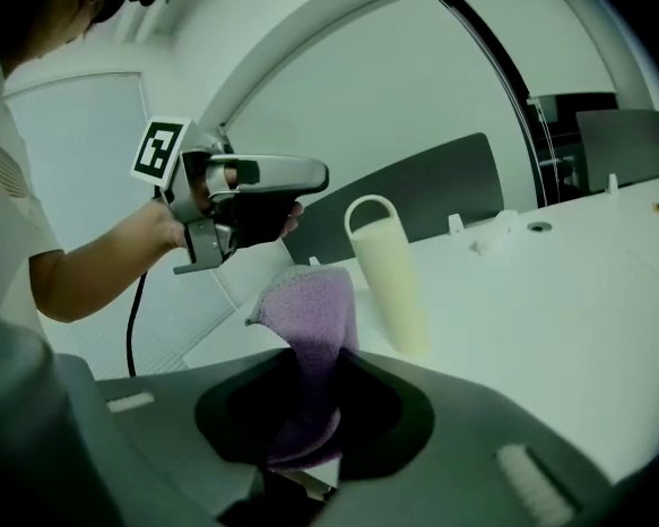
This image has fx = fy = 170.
depth order point 241,316 vs point 249,292 - farther ... Point 249,292
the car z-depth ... Not in this picture
depth reading for point 276,265 ... 1016 mm
the purple cloth distance from lens ... 95 mm
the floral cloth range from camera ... Not in this picture
